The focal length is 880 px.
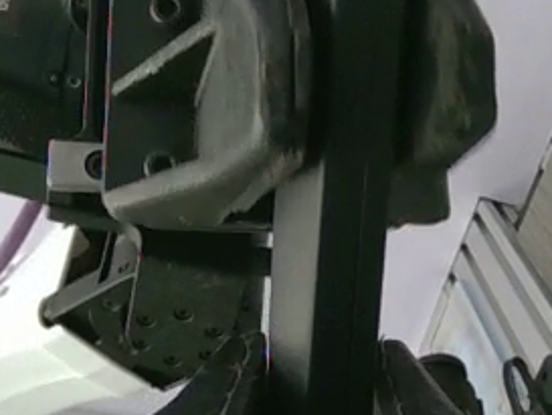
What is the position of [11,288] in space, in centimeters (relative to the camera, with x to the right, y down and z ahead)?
(-10.2, 3.2, 34.6)

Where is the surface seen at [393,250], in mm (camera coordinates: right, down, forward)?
(102, 37, 746)

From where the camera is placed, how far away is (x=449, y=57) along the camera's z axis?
0.319ft

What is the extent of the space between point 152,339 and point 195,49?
0.177 meters

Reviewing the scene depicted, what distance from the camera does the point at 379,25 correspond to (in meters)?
0.099

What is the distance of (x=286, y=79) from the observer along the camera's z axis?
9.6cm

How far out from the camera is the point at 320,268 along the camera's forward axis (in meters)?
0.104

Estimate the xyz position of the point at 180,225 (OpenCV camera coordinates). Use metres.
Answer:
(-0.017, 0.004, 0.161)

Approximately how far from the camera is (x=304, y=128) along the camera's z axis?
0.098 metres

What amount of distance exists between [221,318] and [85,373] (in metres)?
0.068

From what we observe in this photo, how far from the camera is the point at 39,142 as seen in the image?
26.3cm

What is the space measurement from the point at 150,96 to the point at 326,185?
0.228ft

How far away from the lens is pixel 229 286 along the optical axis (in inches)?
11.03

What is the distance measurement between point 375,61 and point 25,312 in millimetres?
253

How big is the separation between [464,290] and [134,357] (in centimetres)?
45.3

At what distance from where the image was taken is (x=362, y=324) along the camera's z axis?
0.347ft

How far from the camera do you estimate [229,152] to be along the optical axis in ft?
0.367
